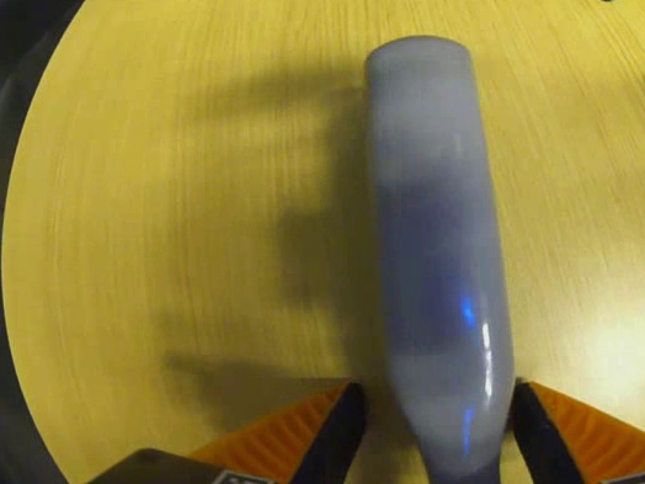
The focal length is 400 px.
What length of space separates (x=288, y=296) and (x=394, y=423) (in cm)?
6.8

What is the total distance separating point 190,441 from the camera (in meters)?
0.155

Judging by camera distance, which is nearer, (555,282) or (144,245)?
(555,282)

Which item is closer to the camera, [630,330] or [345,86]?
[630,330]

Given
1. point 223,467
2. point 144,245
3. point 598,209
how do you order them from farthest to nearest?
point 144,245
point 598,209
point 223,467

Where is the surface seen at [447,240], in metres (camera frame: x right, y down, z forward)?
(0.034, 0.000, 0.104)

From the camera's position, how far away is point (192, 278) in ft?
0.553

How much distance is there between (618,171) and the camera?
0.417ft

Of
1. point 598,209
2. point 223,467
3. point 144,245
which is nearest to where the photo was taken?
point 223,467

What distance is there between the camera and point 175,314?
0.551 ft

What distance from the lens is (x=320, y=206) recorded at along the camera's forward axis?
158mm

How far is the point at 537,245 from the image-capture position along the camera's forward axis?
13.3 centimetres

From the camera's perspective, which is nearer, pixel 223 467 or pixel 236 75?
pixel 223 467

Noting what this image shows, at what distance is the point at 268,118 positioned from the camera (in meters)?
0.175

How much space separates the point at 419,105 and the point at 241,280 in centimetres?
10.3

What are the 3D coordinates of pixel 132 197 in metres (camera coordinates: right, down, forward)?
(-0.103, -0.023, 0.191)

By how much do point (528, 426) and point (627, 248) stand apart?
8.9cm

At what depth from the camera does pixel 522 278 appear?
0.132 m

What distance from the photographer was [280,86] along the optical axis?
17.8 centimetres

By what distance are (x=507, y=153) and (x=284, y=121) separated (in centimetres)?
10.0

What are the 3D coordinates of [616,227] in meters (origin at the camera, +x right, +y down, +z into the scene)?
(0.115, -0.005, 0.124)

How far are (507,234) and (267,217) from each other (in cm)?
9.7

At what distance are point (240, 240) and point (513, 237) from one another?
111 millimetres
